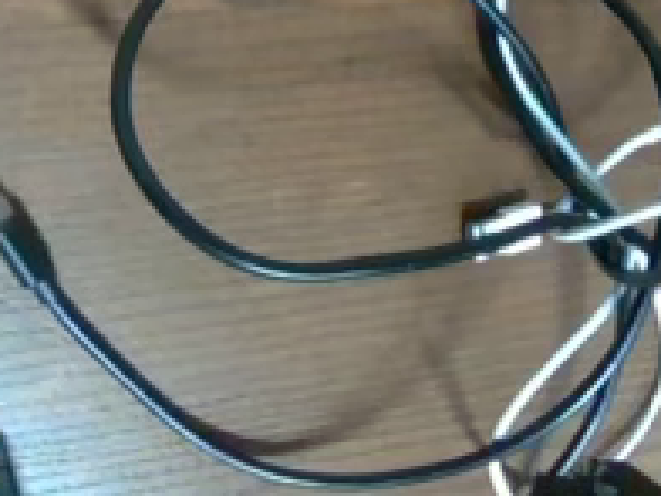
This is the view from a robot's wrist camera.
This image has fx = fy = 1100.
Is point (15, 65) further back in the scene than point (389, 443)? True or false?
False
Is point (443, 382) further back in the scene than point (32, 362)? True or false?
True
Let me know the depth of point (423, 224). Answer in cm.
Approx. 33.8 centimetres
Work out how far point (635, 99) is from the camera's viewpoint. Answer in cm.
Approx. 36.9 centimetres
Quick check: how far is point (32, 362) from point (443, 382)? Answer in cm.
Approx. 13.0 centimetres
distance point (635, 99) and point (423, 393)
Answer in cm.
Approx. 12.0 centimetres
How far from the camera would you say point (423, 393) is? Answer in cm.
Approx. 34.9 centimetres
